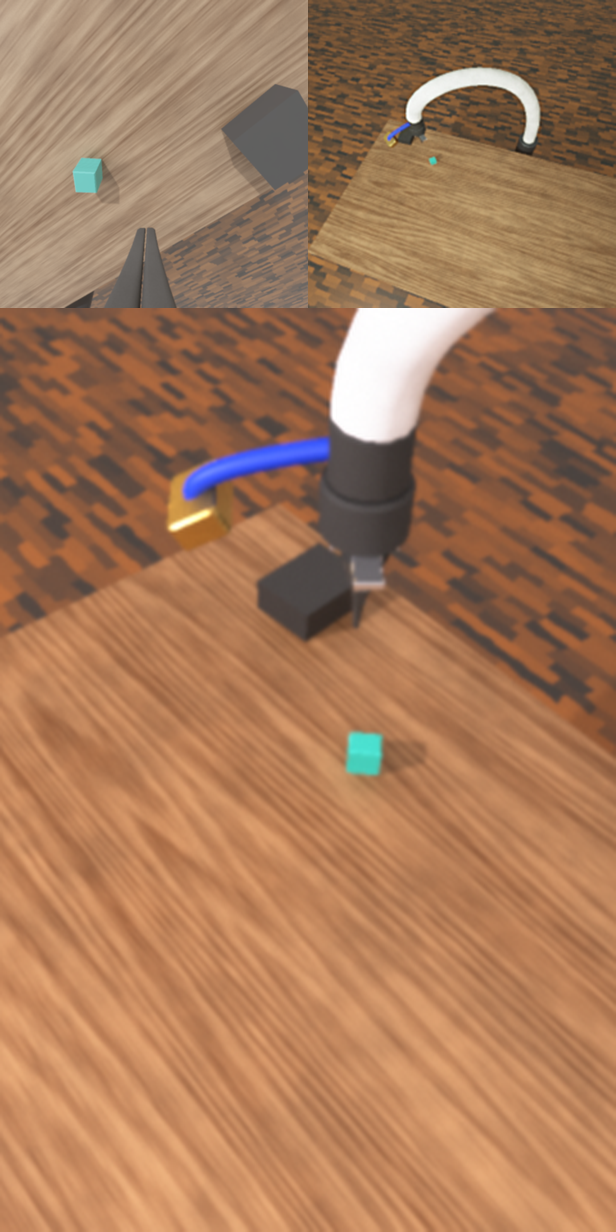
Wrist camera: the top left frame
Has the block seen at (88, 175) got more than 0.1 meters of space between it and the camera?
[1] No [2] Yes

2

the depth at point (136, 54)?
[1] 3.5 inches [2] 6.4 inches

2

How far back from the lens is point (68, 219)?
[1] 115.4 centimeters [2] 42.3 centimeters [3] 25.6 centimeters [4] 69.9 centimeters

3

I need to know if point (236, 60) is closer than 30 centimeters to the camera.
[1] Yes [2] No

1

